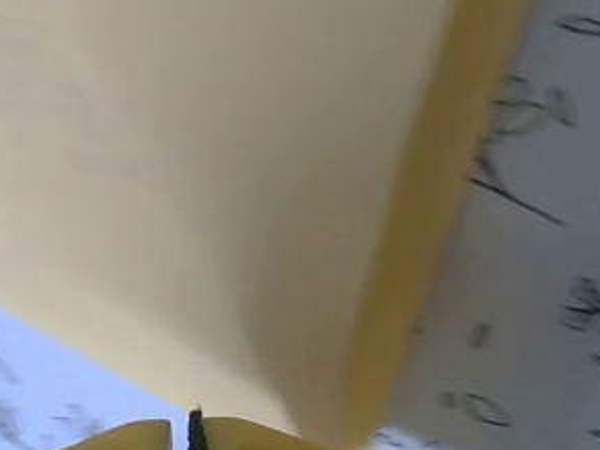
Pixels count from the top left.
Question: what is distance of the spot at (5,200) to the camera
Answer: 11.3 cm

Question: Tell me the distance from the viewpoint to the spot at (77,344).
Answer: 11.8 cm

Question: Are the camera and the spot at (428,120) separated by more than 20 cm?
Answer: No

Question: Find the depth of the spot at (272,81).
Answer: 9.1 cm

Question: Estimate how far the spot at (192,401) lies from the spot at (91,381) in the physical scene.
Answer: 1.7 cm

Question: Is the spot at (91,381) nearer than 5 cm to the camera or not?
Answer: No

